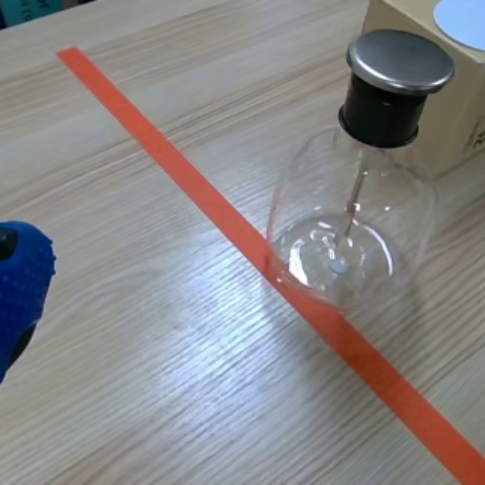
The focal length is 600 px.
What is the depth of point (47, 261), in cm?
10.9
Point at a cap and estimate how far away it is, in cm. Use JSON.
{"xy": [398, 67], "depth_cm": 26.3}
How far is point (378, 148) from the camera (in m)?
0.293
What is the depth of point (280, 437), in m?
0.308
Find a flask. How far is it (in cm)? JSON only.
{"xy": [351, 210], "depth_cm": 31.8}
